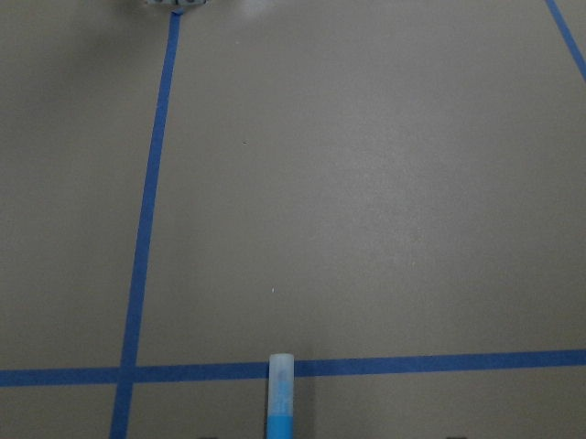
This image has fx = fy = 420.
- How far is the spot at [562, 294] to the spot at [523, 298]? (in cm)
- 2.9 cm
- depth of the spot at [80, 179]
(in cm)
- 34.0 cm
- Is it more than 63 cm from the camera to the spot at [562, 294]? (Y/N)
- N
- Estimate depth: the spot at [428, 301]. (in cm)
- 29.2 cm
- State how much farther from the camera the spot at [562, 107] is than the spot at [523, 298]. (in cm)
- 8.7 cm
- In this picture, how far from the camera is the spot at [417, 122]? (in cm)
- 37.1 cm
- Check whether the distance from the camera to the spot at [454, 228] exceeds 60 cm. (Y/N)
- N
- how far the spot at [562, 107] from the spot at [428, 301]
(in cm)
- 23.4 cm
